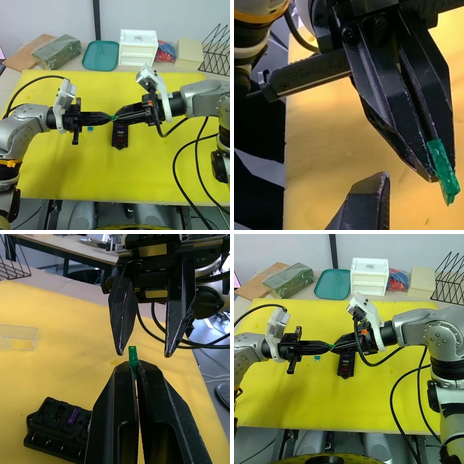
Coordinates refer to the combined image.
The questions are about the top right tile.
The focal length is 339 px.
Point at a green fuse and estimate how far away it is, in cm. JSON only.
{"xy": [447, 175], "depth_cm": 9.9}
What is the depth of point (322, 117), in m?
0.343
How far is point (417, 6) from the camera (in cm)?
13.9
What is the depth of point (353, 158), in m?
0.300
